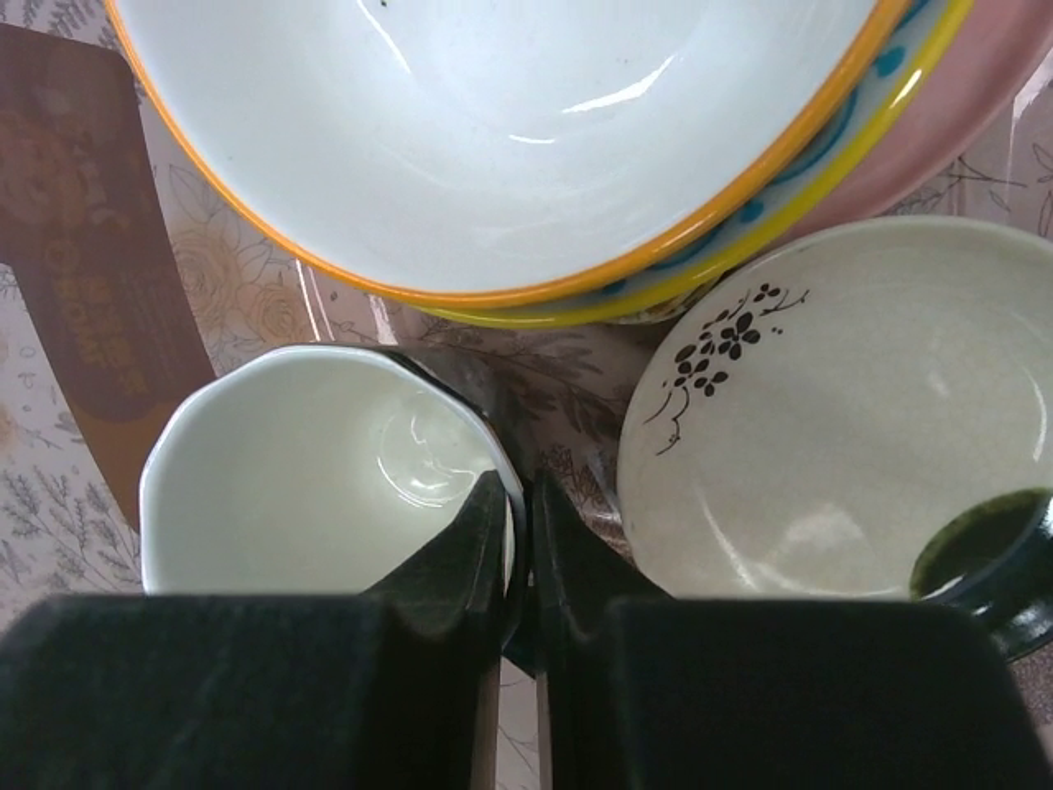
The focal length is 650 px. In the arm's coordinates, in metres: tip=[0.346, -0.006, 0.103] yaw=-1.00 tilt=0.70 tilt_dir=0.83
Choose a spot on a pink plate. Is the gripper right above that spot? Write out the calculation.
Pink plate: pixel (1004, 41)
Spot straight below the gripper: (576, 407)
Offset right in the picture: about 0.118 m
Offset up in the picture: about 0.112 m
Picture right, in the arm's axes = (cos(yaw), sin(yaw)) = (cos(-1.00), sin(-1.00)) = (0.540, -0.841)
Picture up, in the arm's axes = (-sin(yaw), cos(yaw)) = (0.841, 0.540)
Move = offset right * picture right + offset up * picture up = 0.118 * (0.540, -0.841) + 0.112 * (0.841, 0.540) = (0.158, -0.039) m
New position = tip + move = (0.346, -0.006) + (0.158, -0.039) = (0.504, -0.045) m
Length of the move = sqrt(0.158^2 + (-0.039)^2) = 0.163 m
Lined up (within 0.02 m)? 0.163 >= 0.02, so no
